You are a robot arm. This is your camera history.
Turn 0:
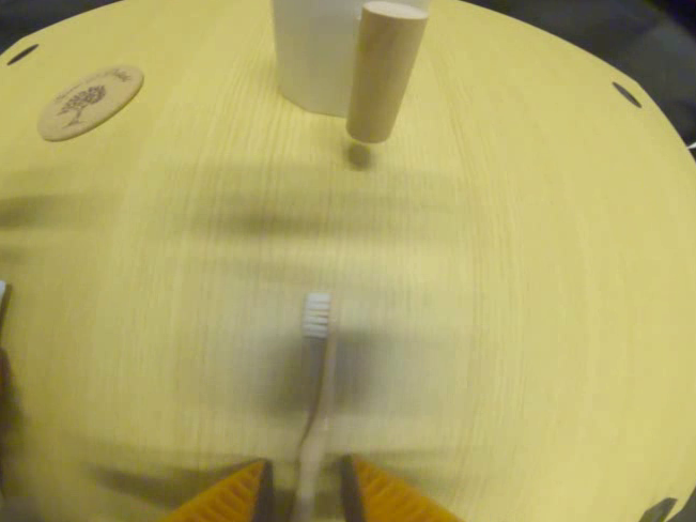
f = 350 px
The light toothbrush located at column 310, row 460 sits 121 millimetres from the camera.
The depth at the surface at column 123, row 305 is 134 millimetres.
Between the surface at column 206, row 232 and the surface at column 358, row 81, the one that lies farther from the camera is the surface at column 206, row 232.
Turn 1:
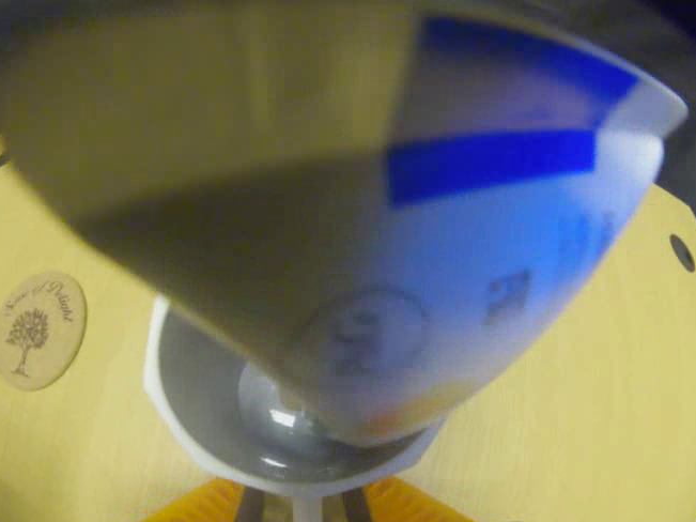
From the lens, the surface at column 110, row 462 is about 117 millimetres away.
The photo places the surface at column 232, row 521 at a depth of 69 millimetres.
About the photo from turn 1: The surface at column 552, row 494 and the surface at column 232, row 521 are 182 millimetres apart.
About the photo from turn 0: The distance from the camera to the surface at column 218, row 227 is 154 millimetres.
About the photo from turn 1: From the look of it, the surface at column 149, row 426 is 134 millimetres from the camera.
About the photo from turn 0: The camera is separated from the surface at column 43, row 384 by 112 millimetres.
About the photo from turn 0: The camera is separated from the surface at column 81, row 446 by 105 millimetres.
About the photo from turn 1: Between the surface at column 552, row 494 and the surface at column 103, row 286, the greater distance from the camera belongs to the surface at column 103, row 286.
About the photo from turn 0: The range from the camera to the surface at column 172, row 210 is 154 millimetres.
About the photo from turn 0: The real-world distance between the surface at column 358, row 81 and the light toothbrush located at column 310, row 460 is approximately 177 millimetres.
